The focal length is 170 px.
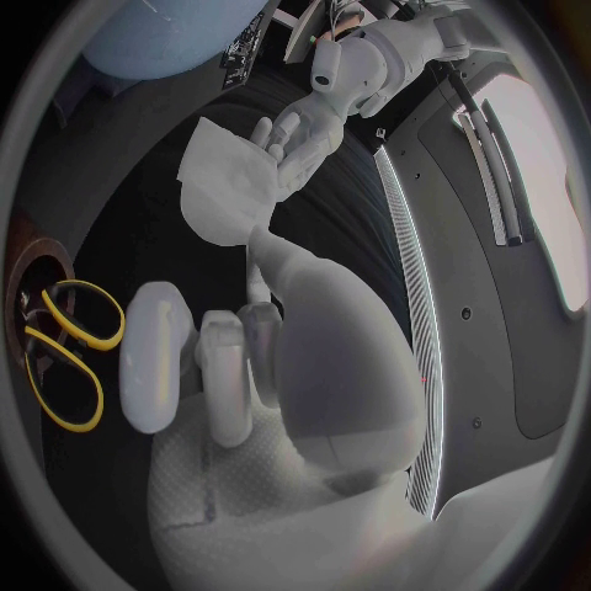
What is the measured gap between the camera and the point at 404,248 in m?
1.469

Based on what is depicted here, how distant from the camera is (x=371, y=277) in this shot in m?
1.085

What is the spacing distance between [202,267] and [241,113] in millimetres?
1032

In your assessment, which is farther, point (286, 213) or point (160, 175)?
point (286, 213)

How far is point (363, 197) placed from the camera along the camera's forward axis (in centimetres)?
139.7

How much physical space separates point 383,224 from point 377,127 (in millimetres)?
1812

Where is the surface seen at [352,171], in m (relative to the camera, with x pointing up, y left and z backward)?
(1.010, -0.632, -1.448)

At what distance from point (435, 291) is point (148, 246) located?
6.140 feet

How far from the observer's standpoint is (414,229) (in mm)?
1425

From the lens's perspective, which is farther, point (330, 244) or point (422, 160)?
point (422, 160)

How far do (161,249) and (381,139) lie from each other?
3300 millimetres

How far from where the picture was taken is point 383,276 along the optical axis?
119.2cm

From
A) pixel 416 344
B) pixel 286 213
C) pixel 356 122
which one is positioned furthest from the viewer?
pixel 356 122

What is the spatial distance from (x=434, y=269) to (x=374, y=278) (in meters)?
0.697

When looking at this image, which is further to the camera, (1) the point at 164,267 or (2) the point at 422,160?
(2) the point at 422,160

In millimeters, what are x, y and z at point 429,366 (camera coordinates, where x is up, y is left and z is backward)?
(-449, -1084, -985)

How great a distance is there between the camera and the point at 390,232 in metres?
1.543

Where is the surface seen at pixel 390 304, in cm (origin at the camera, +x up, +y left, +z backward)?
(-6.1, -78.0, -115.4)

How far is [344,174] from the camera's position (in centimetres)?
131.2

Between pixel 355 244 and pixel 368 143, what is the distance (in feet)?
7.687

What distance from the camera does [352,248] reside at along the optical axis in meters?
1.045

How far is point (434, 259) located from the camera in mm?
1176

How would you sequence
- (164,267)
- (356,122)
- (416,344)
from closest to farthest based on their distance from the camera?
(164,267)
(416,344)
(356,122)
